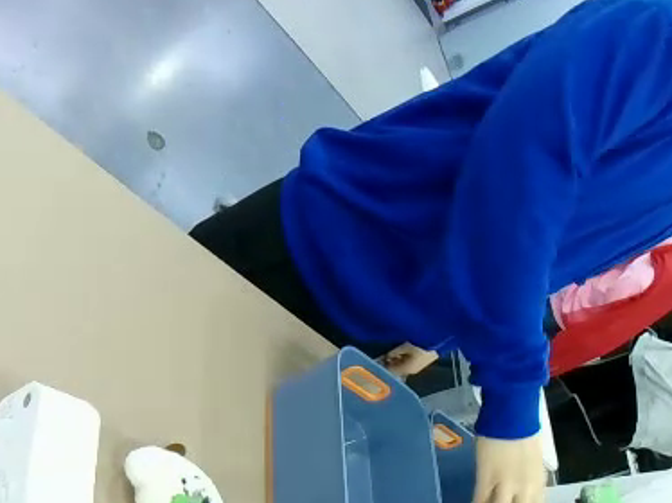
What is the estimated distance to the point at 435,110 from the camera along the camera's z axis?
73.7 centimetres

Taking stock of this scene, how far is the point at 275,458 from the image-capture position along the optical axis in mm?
607

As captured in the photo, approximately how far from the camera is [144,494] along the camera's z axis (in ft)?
1.431

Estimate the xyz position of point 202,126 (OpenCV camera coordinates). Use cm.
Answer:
(-47.3, -44.4, 224.6)

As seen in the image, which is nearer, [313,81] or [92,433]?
[92,433]

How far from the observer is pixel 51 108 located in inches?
65.04

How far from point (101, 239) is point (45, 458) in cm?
24.7

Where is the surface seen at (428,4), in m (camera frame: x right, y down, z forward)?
(0.745, -2.122, 5.269)

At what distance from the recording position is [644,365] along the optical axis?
271.8 cm

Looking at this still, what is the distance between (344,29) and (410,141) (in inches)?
131.80

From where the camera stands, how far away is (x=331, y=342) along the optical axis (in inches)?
34.77

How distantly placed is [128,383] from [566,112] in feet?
1.455

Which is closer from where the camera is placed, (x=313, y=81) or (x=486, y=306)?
(x=486, y=306)

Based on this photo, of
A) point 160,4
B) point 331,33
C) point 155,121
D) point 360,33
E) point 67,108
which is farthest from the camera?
point 360,33

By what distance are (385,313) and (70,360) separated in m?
0.434

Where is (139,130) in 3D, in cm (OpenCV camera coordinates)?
(-60.9, -38.2, 194.1)

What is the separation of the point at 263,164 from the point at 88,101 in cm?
85.9

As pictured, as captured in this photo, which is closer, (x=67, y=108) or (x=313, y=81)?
(x=67, y=108)

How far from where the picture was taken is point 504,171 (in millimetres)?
577

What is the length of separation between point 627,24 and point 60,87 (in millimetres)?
1582

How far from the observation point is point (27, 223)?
478mm

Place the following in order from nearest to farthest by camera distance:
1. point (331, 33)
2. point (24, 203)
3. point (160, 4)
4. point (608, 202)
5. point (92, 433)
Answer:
point (92, 433)
point (24, 203)
point (608, 202)
point (160, 4)
point (331, 33)

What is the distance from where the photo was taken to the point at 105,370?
0.489 meters
